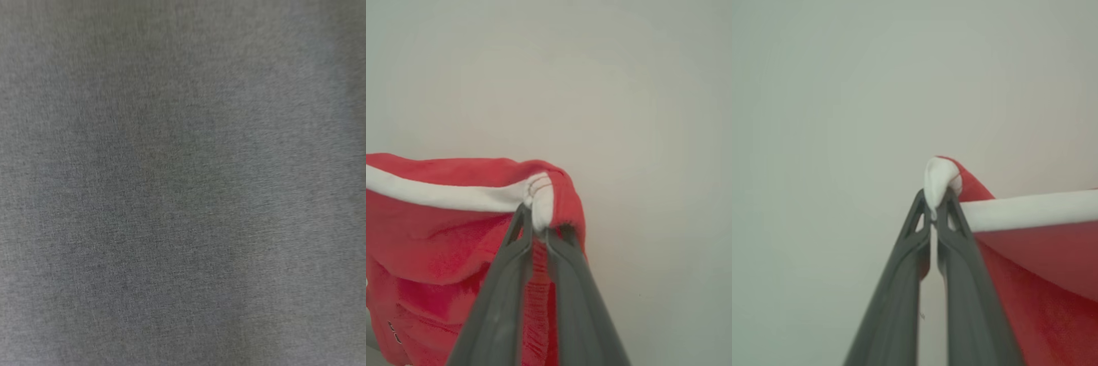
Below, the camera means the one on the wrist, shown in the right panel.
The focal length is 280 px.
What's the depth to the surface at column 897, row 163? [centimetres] roughly 27.7 cm
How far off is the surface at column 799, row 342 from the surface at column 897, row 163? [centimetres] roughly 19.7 cm
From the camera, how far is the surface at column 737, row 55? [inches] roughly 10.6 in
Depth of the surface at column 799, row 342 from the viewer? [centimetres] roughly 26.2 cm
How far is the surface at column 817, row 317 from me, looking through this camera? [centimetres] roughly 26.5 cm
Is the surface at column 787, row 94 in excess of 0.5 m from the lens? no
